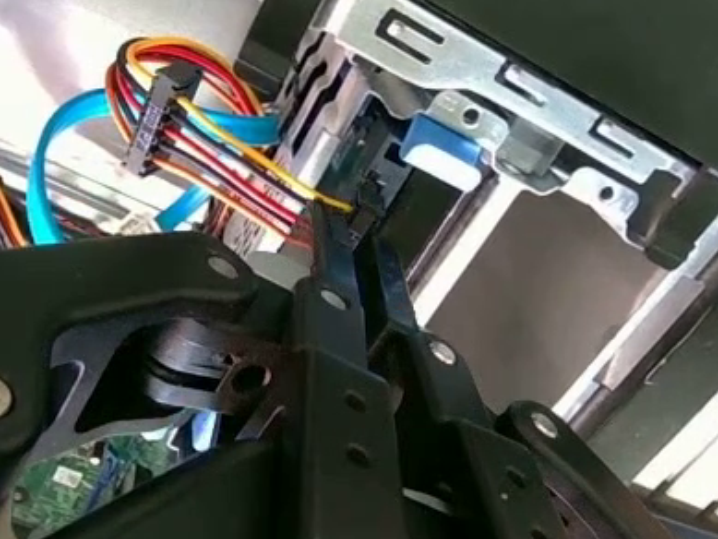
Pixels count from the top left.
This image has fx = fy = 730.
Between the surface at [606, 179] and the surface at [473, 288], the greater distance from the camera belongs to the surface at [473, 288].
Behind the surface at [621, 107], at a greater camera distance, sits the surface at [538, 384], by 0.08 meters.
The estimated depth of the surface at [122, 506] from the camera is 0.07 meters.
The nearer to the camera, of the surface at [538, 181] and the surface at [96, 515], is the surface at [96, 515].
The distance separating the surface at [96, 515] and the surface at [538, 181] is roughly 0.12 meters.
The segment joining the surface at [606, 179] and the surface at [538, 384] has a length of 0.08 meters.
